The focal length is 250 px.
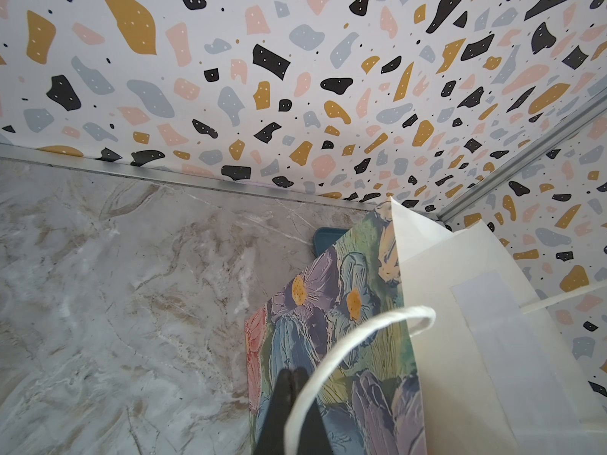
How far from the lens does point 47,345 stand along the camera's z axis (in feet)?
0.784

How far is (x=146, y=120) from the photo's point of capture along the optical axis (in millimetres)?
366

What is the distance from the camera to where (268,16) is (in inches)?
12.22

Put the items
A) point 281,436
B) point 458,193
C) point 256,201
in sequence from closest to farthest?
1. point 281,436
2. point 256,201
3. point 458,193

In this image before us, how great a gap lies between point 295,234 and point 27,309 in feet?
1.190

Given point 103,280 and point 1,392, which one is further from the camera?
point 103,280

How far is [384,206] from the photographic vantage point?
0.148 metres

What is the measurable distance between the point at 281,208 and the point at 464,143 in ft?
1.430

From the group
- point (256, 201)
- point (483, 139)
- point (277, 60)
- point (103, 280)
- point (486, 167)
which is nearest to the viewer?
point (103, 280)

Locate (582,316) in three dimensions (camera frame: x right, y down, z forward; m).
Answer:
(0.619, 0.185, 0.588)

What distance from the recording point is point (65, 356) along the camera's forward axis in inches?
9.49

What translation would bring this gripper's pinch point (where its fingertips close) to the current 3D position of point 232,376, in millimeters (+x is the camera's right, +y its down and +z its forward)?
(-83, 118, 213)

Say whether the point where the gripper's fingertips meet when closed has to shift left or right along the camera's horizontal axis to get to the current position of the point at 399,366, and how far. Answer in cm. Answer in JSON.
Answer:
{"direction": "right", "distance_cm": 5.2}

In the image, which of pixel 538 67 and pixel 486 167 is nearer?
pixel 538 67

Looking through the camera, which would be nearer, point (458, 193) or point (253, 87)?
point (253, 87)

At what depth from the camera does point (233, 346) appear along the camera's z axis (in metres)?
0.323

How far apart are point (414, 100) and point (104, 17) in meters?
0.448

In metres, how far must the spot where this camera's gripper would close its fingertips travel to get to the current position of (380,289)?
0.079

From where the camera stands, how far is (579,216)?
603 millimetres

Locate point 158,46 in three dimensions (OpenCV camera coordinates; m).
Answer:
(-0.172, -0.200, 0.303)

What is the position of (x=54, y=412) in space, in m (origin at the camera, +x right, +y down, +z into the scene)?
(-0.233, 0.161, 0.218)

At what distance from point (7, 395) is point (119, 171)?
0.927 feet

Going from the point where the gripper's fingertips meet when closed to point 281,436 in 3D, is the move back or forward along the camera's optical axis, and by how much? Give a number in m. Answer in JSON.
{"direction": "back", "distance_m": 0.030}

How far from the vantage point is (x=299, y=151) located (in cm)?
48.9

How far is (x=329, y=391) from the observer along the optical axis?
16.4cm

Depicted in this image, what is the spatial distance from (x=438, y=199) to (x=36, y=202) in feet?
2.832

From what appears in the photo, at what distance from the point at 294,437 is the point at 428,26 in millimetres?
469
